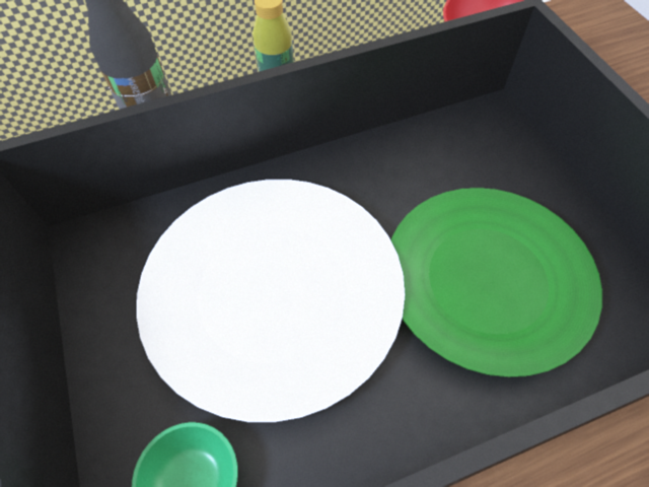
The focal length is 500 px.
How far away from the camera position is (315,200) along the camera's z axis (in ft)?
1.778

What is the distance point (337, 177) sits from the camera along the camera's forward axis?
581 millimetres

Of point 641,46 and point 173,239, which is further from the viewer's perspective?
point 641,46

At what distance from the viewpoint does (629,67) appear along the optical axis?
0.674 meters

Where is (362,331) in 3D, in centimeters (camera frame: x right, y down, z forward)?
(3.5, 8.2, 46.7)

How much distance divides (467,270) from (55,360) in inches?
15.73

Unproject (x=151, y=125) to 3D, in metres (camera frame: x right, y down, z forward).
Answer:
(-0.169, -0.116, 0.492)

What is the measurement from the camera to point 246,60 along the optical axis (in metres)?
1.054

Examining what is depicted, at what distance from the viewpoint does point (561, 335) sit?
0.464m

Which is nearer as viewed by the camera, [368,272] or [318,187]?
[368,272]

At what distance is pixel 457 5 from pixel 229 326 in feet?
1.764

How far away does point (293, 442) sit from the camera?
16.95 inches

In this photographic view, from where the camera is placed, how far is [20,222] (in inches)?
18.84

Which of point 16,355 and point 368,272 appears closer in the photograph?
point 16,355

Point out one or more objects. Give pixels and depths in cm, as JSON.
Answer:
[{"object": "plate", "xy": [496, 282], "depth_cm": 50.3}]

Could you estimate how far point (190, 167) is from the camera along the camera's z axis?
0.558 m

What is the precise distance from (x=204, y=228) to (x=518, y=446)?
1.169ft

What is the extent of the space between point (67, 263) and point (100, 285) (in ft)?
0.161
